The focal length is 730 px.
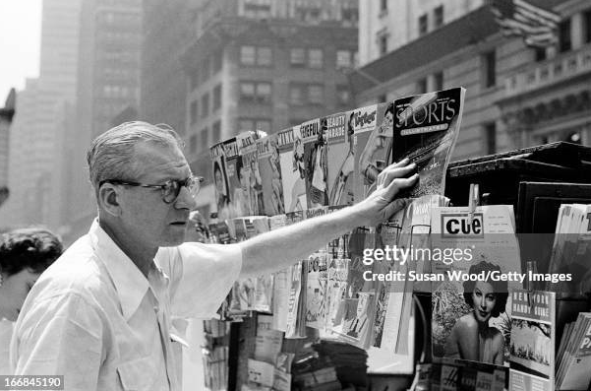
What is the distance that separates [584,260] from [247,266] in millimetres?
1092

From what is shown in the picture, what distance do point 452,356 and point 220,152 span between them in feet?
6.90

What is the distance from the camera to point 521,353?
2080mm

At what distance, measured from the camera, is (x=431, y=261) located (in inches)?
93.5

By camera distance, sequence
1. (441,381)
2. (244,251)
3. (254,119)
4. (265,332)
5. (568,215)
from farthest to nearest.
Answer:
(254,119), (265,332), (441,381), (244,251), (568,215)

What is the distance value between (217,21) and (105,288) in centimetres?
5540

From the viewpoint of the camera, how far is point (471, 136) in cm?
2530

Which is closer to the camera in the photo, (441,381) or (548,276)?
(548,276)

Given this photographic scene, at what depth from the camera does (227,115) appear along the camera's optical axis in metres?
51.0

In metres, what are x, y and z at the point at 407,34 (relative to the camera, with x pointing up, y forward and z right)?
(6.24, 28.27, 4.37)

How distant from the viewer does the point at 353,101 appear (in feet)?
112

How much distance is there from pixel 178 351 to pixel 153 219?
1.86ft

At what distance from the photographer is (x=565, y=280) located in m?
2.05

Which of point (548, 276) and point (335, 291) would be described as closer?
point (548, 276)

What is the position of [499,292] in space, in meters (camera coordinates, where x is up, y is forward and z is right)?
(-0.29, 2.17, 0.61)

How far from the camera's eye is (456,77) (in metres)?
26.1

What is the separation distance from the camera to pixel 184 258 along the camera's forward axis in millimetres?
2391

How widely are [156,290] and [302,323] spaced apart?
1197 mm

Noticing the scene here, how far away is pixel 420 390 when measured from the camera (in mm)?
3326

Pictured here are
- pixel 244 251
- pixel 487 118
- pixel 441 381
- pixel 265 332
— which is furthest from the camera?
pixel 487 118

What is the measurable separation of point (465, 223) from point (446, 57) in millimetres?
25313

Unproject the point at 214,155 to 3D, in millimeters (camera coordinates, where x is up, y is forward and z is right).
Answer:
(228, 4107, -456)

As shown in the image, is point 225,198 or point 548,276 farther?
point 225,198
